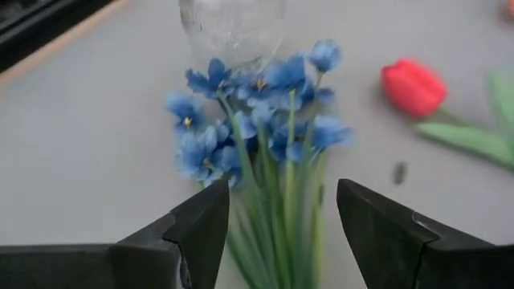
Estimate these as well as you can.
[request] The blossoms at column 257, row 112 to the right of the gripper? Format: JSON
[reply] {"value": false}
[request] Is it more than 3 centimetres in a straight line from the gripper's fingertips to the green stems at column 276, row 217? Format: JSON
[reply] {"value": true}
